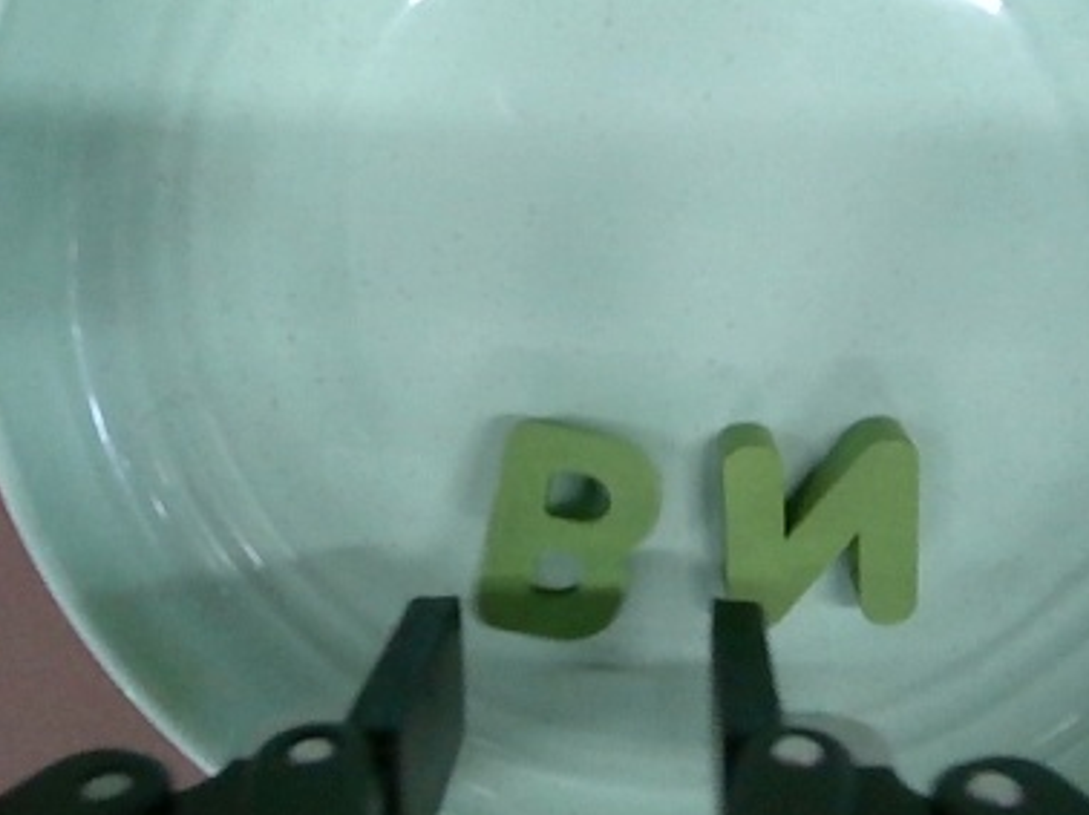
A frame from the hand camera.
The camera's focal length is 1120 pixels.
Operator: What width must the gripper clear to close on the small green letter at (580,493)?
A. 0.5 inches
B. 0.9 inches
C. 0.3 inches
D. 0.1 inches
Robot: B.
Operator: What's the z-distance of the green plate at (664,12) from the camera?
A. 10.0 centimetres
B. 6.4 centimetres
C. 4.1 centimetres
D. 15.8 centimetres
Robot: D.
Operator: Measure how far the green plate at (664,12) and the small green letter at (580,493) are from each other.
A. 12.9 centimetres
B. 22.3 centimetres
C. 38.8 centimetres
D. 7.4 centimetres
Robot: D.
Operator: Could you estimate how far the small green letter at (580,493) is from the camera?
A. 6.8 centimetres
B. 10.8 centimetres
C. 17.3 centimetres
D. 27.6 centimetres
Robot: C.
